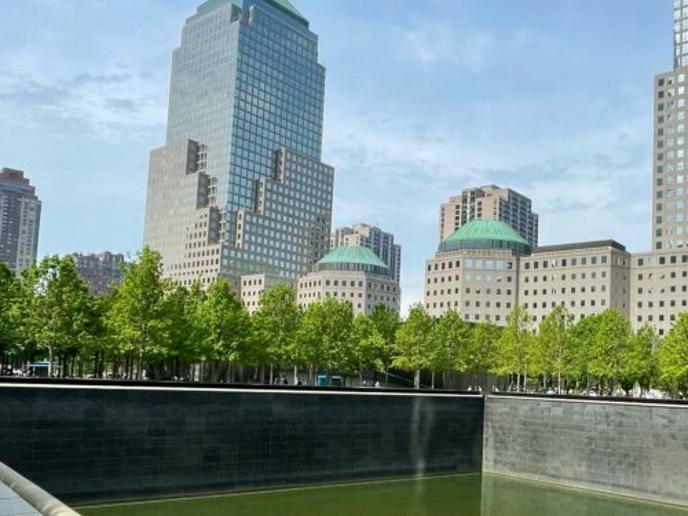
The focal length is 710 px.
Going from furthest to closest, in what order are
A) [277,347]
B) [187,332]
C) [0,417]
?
[277,347] > [187,332] > [0,417]

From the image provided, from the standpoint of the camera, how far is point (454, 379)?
7767 centimetres

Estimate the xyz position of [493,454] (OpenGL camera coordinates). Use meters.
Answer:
(6.79, -8.89, -30.84)

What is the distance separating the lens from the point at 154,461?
906 inches

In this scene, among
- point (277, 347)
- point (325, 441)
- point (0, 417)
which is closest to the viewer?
point (0, 417)

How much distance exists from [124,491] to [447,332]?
51.3 meters

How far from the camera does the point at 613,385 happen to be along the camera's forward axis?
7218 cm

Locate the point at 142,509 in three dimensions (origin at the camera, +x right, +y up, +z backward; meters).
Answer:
(-5.78, -7.50, -21.70)

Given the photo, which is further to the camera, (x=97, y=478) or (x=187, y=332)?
(x=187, y=332)

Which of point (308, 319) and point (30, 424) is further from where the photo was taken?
point (308, 319)

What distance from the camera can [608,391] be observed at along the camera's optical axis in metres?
72.4

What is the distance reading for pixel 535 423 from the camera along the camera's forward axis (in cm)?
2937

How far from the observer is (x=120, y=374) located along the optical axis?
64.3 m

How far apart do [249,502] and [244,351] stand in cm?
3488

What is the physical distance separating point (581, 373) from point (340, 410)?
1894 inches

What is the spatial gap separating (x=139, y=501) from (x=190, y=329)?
29.9 m

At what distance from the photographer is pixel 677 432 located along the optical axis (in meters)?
24.1

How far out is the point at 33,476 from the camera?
21383 millimetres

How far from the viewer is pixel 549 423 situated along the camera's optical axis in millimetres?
28875

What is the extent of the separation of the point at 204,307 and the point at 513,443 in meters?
32.0

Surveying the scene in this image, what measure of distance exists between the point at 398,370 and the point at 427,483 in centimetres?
4845

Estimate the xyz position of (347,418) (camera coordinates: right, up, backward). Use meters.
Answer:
(0.26, -6.21, -27.16)
